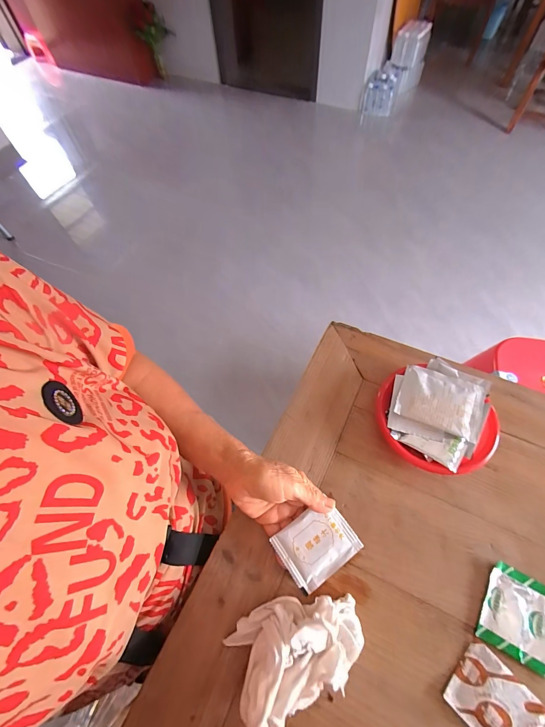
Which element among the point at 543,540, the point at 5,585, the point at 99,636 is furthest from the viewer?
the point at 543,540

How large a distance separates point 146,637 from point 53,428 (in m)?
0.248

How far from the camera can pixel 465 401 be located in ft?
1.226

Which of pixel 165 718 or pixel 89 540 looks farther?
pixel 165 718

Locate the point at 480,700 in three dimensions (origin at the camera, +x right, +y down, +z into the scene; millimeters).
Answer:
(185, 298, 258)

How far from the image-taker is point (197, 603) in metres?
0.315

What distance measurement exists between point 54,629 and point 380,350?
44.0cm

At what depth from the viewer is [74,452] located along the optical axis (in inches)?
8.46

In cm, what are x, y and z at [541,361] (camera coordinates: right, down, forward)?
(74.6, -0.3, 82.7)

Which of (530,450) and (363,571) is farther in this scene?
(530,450)

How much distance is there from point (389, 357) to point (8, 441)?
42.3 centimetres

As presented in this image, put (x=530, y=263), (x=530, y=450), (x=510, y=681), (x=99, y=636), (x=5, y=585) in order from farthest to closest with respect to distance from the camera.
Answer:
(x=530, y=263), (x=530, y=450), (x=510, y=681), (x=99, y=636), (x=5, y=585)

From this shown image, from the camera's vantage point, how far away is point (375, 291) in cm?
184.8

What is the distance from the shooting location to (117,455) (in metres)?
0.240

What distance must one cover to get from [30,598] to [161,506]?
0.384 feet

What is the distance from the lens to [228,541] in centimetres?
34.1

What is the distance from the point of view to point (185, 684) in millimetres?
286

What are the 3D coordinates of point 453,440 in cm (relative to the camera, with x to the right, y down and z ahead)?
(21.5, 9.3, 35.5)

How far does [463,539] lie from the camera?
1.073 feet

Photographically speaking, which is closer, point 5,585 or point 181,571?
point 5,585

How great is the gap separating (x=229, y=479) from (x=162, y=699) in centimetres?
20.2

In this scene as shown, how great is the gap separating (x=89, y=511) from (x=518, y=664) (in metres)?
0.402

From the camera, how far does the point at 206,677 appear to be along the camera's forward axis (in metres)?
0.288
